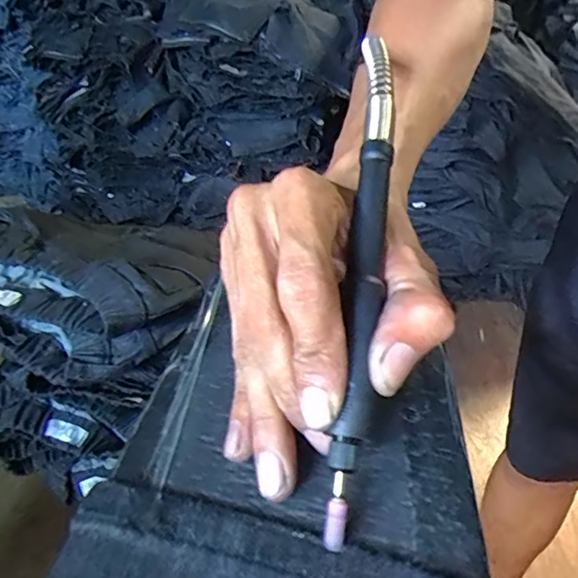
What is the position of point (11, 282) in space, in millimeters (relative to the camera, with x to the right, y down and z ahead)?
(-302, -7, 566)

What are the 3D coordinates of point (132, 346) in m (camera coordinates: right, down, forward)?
(-0.162, 0.059, 0.538)

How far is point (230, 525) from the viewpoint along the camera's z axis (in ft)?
0.59

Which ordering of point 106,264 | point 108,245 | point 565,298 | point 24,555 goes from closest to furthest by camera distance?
point 565,298, point 106,264, point 108,245, point 24,555

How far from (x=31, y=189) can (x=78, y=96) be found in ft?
2.04

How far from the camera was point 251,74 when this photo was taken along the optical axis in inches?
46.98

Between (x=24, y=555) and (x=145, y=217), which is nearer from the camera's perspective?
(x=24, y=555)

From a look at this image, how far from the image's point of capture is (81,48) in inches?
52.49

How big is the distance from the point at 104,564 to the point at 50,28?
4.938 ft

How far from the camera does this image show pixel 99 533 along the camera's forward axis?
0.18 metres

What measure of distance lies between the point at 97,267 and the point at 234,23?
0.85m

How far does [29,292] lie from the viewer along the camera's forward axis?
538 mm

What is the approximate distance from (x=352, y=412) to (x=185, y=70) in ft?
3.99

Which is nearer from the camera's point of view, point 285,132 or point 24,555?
point 24,555

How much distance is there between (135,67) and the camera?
1308 mm

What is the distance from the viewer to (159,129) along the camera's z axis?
128.7 centimetres

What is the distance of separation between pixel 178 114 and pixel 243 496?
121.4cm

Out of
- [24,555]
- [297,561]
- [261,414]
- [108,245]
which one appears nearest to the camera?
[297,561]

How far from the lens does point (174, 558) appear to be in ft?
0.56

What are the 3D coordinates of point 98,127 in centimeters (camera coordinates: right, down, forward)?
(-52.3, -44.4, 142.5)

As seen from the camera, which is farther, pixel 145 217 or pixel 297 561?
pixel 145 217

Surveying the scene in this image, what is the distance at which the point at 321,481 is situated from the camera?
0.19 meters

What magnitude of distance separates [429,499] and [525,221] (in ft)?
4.10
